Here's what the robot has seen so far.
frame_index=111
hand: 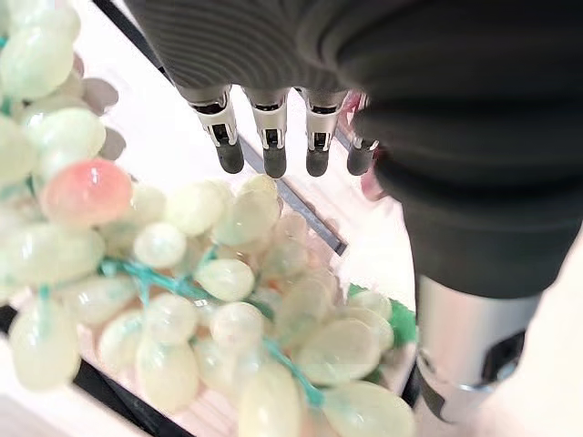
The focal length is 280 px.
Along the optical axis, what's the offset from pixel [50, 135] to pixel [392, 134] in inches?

about -2.7 inches

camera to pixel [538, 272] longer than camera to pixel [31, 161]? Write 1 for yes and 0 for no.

0

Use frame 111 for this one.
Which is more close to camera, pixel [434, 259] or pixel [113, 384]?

pixel [434, 259]

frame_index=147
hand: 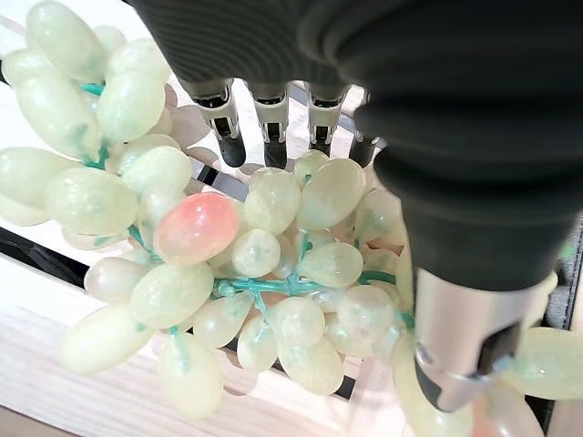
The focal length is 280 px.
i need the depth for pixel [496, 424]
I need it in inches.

about 3.8 inches

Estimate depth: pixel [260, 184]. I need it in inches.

about 5.2 inches

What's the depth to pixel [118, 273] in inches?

about 5.0 inches

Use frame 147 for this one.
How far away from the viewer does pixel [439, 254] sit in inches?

about 2.5 inches

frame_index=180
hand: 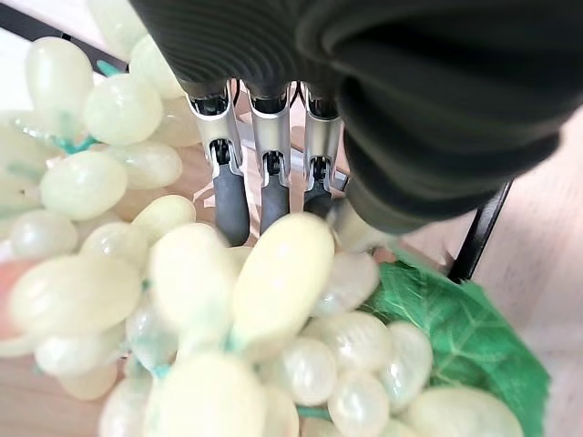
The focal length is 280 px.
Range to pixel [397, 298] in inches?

about 5.0 inches

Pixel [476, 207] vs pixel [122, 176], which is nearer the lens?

pixel [476, 207]

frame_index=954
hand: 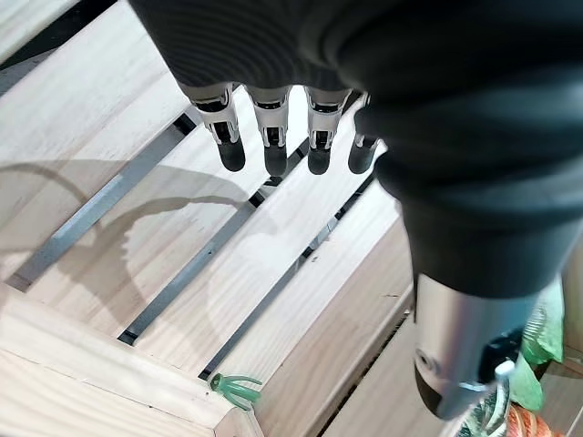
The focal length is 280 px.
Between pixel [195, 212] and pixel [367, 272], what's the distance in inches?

about 6.7 inches

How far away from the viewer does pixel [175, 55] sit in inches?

about 2.9 inches

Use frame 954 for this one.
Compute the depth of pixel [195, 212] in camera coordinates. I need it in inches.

about 7.7 inches

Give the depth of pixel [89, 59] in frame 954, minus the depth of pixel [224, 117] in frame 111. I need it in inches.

1.0 inches

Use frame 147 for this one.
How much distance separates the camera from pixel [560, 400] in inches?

about 3.8 inches

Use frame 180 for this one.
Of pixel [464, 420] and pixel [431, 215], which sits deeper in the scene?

pixel [464, 420]

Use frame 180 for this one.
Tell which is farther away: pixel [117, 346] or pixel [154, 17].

pixel [117, 346]

